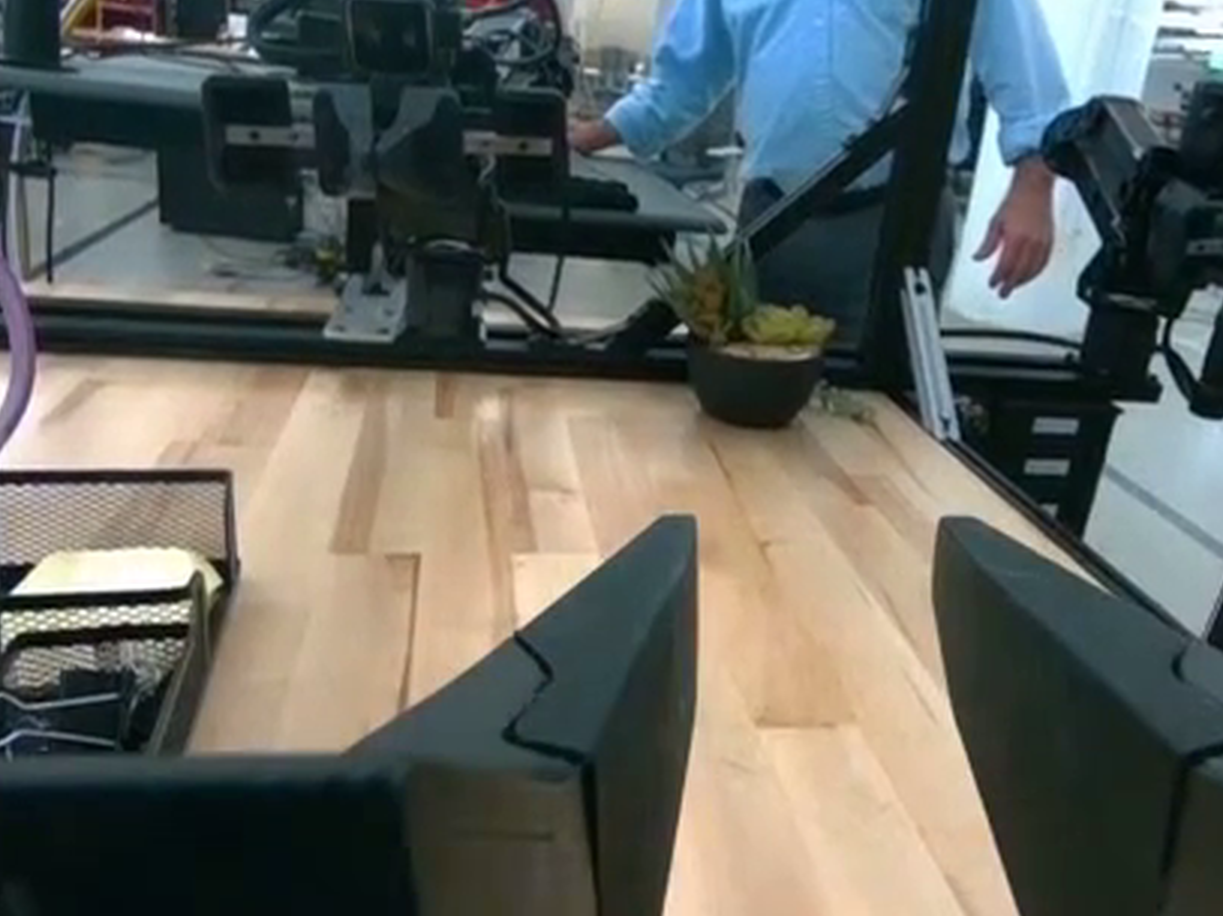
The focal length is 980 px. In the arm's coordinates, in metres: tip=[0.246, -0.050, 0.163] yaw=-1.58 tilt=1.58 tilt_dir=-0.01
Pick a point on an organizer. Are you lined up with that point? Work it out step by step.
Organizer: pixel (64, 623)
Where the gripper would land if lowered vertically: below the picture
Gap right in the picture ≈ -0.230 m
Gap up in the picture ≈ 0.205 m
Picture right, in the arm's axes = (cos(yaw), sin(yaw)) = (cos(-1.58), sin(-1.58)) = (-0.009, -1.000)
Picture up, in the arm's axes = (-sin(yaw), cos(yaw)) = (1.000, -0.009)
Move = gap right × picture right + gap up × picture up = -0.230 × (-0.009, -1.000) + 0.205 × (1.000, -0.009) = (0.207, 0.228) m
Target = tip + move = (0.246, -0.050) + (0.207, 0.228) = (0.453, 0.178) m
Distance to move = √(0.207² + 0.228²) = 0.308 m
Lined up (within 0.02 m)? 0.308 ≥ 0.02, so no
